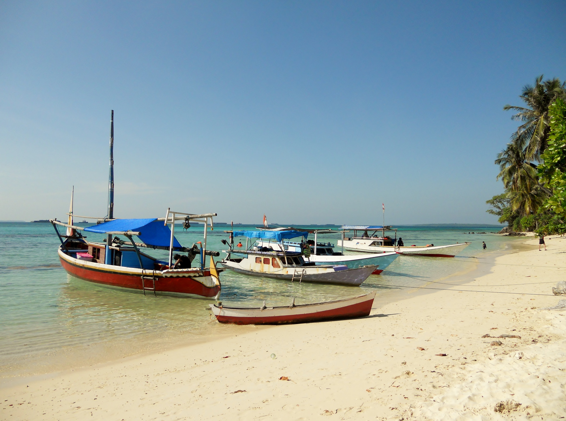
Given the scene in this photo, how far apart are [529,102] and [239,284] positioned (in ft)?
99.5

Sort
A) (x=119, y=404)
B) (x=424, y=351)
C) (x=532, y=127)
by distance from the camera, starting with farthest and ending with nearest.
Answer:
(x=532, y=127) > (x=424, y=351) > (x=119, y=404)

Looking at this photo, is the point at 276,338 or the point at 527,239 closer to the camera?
the point at 276,338

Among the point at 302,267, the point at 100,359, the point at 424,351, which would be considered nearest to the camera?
the point at 424,351

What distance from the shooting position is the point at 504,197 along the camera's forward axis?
3051 inches

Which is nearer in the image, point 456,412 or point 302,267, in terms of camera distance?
point 456,412

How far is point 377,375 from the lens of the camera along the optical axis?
531cm

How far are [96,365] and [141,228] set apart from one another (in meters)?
7.63

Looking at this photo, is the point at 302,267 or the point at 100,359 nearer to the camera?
the point at 100,359

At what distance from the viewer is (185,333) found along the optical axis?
965 centimetres

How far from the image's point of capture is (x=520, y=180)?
3450 cm

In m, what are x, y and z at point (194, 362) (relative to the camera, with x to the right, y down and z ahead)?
(-1.97, 3.39, 7.12)

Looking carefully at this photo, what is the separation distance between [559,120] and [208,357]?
33.6ft

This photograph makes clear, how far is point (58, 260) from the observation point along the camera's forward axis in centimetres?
2683

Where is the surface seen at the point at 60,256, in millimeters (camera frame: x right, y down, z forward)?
(-12925, 2666, 18516)

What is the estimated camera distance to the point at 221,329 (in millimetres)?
9758

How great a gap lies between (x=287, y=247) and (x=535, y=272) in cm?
1512

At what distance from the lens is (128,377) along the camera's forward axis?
21.1 ft

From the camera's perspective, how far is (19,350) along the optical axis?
26.9 feet

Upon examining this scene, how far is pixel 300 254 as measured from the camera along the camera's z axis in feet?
63.3

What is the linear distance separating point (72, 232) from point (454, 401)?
923 inches

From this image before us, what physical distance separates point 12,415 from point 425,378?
6671mm

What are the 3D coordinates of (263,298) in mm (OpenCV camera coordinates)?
(-920, 4070, 14680)
